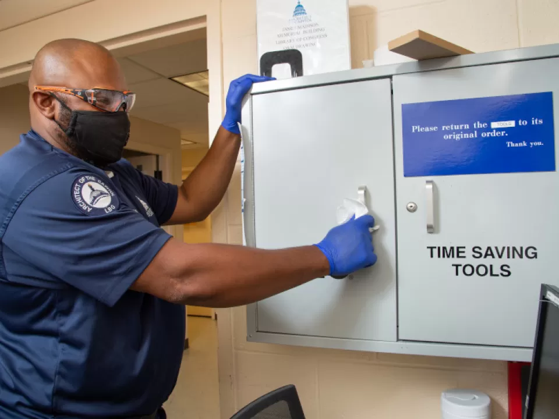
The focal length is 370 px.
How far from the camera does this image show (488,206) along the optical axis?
0.94 m

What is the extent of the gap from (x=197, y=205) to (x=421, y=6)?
1047 millimetres

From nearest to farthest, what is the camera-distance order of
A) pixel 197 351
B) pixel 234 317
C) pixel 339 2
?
pixel 339 2 → pixel 234 317 → pixel 197 351

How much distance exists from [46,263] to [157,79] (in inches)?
99.1

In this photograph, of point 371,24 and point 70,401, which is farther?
point 371,24

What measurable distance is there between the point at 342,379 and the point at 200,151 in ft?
18.4

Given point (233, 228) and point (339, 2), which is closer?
point (339, 2)

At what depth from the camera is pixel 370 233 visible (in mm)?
1030

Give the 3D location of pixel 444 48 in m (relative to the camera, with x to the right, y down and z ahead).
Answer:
(0.41, -0.40, 0.92)

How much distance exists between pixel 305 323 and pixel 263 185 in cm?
43

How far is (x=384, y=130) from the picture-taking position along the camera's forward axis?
1.02 meters

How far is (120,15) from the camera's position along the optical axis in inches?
70.4

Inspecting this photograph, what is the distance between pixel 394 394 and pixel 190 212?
975 mm

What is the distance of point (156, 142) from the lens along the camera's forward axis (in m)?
4.42

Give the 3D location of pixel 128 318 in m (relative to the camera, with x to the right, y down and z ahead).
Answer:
(-0.40, 0.29, 1.00)

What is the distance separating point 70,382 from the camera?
3.08 feet

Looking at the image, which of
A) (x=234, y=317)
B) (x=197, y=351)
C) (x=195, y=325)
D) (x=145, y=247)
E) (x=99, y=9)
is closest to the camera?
(x=145, y=247)

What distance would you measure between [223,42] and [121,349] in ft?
3.96

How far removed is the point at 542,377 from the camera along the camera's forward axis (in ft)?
2.57

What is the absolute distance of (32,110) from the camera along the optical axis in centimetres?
106

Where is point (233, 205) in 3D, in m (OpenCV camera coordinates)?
(-0.19, -0.02, 1.51)

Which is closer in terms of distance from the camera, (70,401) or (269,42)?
(70,401)

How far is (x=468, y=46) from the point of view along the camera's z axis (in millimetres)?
1228
